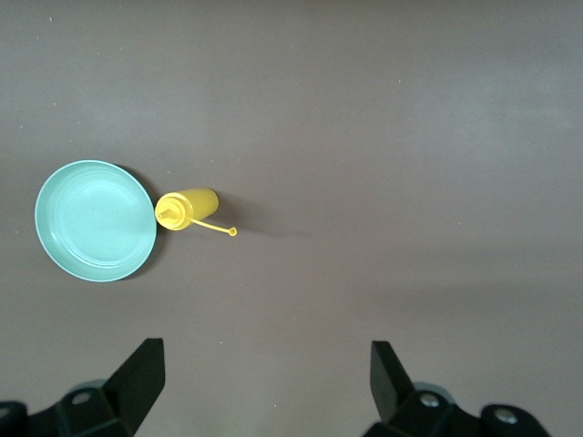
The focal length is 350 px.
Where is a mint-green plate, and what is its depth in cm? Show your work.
Location: (94, 211)
Edge pixels: (51, 176), (140, 265)
Apparent size = √((140 − 51)² + (265 − 176)²) = 126 px
True size ≈ 19.9 cm
Depth = focal length × true size ÷ apparent size = 350 × 19.9 ÷ 126 = 55.3 cm
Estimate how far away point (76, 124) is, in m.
0.56
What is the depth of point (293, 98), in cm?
54.7
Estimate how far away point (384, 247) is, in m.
0.58
